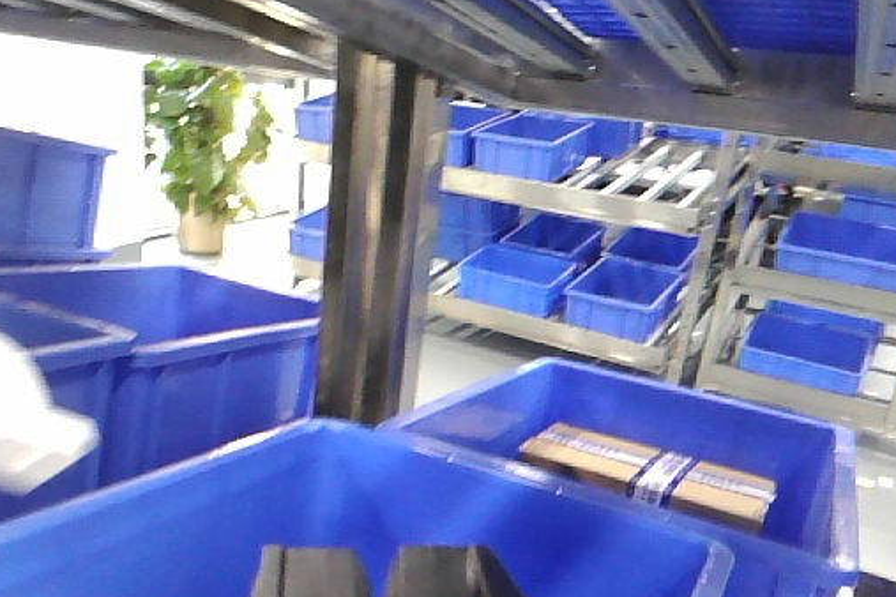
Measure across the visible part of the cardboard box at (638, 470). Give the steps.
Physical size: about 25.8 cm
Opposite edges: (526, 439), (768, 507)
Size in pixels = sqrt((768 - 526)^2 + (507 - 439)^2) = 251 px
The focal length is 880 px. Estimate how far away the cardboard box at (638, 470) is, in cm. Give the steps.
Distance = focal length * physical size / size in pixels = 880 * 25.8 / 251 = 90.5 cm
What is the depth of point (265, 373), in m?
0.987
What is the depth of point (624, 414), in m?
1.052
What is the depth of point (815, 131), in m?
0.825
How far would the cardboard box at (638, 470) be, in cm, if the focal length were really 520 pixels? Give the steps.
Distance = focal length * physical size / size in pixels = 520 * 25.8 / 251 = 53.5 cm
